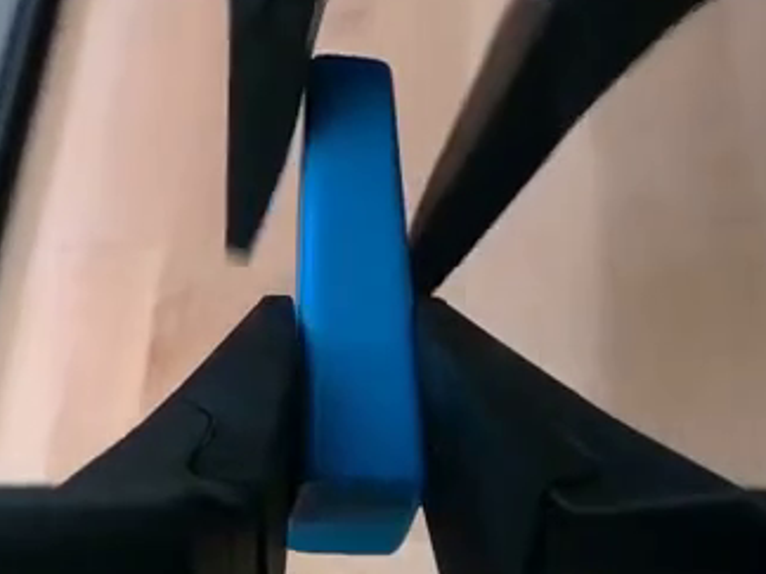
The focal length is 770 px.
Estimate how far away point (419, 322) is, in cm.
9.5
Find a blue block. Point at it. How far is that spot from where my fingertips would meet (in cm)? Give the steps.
Where the fingertips would meet: pixel (354, 341), depth ≈ 11.0 cm
Blue block: pixel (353, 284), depth ≈ 9.6 cm
Ahead = object depth − fingertip depth = 9.6 − 11.0 = -1.4 cm
Right of the fingertips ≈ -0.1 cm
Down from the fingertips ≈ -0.9 cm
Straight-line distance = √(ahead² + right² + down²) = √((-1.4)² + (-0.1)² + (-0.9)²) = 1.7 cm
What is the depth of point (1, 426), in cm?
36.2
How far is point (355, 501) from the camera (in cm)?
8.2
